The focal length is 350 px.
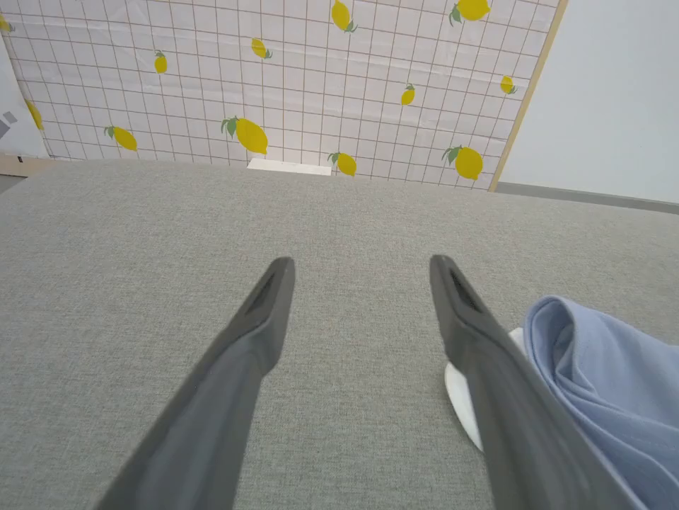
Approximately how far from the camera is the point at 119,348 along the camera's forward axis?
22.0 cm

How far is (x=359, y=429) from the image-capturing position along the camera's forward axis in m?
0.195

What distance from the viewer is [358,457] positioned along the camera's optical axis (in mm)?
185

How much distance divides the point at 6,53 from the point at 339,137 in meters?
0.817

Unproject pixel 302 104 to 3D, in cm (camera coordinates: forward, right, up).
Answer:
(84.2, -9.2, 37.4)

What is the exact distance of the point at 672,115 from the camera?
97.3cm

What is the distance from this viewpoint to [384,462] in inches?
7.24

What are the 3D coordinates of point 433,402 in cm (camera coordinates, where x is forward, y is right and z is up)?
(20.8, 5.7, -8.9)

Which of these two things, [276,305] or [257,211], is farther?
[257,211]

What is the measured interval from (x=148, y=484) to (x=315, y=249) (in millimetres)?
258

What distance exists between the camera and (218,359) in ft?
0.239

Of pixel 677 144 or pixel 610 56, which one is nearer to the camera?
pixel 610 56

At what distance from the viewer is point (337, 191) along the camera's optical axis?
1.328 feet

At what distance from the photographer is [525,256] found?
12.94 inches

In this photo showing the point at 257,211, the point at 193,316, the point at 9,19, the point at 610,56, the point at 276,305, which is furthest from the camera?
the point at 610,56

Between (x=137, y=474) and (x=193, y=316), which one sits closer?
(x=137, y=474)

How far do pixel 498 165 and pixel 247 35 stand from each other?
0.714m

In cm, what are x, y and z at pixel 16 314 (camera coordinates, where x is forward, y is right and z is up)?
(23.3, -22.0, -4.0)

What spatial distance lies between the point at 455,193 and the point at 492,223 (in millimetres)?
79

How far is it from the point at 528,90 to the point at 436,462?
2.947 feet

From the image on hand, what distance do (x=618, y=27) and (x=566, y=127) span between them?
27.8 centimetres

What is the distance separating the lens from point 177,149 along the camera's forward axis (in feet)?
3.042

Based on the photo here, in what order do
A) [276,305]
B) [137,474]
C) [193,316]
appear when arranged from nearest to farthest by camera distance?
[137,474] < [276,305] < [193,316]
